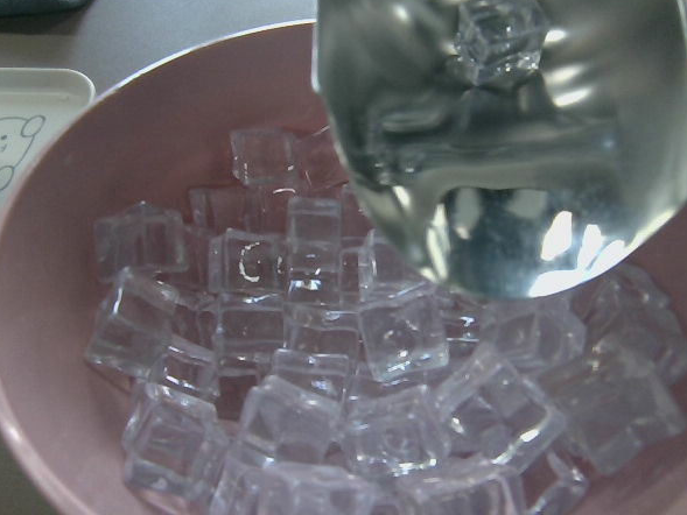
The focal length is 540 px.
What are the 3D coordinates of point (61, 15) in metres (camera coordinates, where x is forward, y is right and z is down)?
(0.394, -0.203, -0.174)

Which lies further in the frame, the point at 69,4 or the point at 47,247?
the point at 69,4

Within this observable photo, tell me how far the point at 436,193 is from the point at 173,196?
4.02 inches

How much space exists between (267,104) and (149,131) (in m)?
0.050

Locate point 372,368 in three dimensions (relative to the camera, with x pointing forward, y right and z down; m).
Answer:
(0.186, 0.010, 0.038)

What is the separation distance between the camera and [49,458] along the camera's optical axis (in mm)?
132

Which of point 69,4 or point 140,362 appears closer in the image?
point 140,362

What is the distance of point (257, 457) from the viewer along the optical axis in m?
0.169

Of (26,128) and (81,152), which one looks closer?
(81,152)

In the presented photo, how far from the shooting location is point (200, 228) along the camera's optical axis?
0.689 feet

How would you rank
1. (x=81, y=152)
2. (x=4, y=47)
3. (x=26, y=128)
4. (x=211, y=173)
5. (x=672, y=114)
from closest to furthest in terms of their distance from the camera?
(x=672, y=114), (x=81, y=152), (x=211, y=173), (x=26, y=128), (x=4, y=47)

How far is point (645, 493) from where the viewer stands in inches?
5.29

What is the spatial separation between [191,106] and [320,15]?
59 mm

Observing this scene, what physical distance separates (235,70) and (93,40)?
0.709 ft

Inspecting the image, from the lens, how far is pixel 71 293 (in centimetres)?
17.6

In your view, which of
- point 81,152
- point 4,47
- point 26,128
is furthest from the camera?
point 4,47

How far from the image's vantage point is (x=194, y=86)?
20.6 cm

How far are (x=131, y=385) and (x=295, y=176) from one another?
0.332 ft

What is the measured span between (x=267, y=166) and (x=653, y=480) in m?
0.168

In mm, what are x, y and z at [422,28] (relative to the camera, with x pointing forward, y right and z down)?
(187, 27, -79)

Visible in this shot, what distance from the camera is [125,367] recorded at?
182 millimetres

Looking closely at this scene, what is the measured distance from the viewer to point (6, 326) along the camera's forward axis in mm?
147

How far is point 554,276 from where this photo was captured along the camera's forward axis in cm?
16.9
